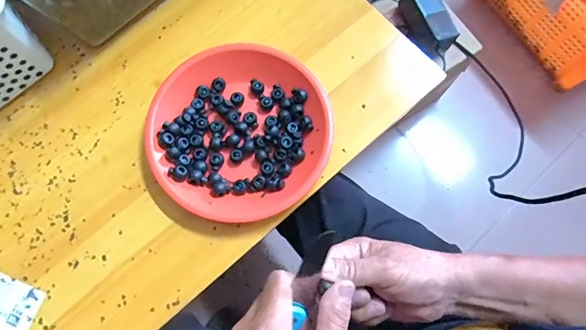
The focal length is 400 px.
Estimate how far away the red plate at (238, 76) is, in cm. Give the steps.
Opposite edges: (144, 132), (333, 132)
True size ≈ 20.7 cm
Size in pixels = 333 - 144 = 189 px
Distance = focal length × true size / size in pixels = 400 × 20.7 / 189 = 43.8 cm
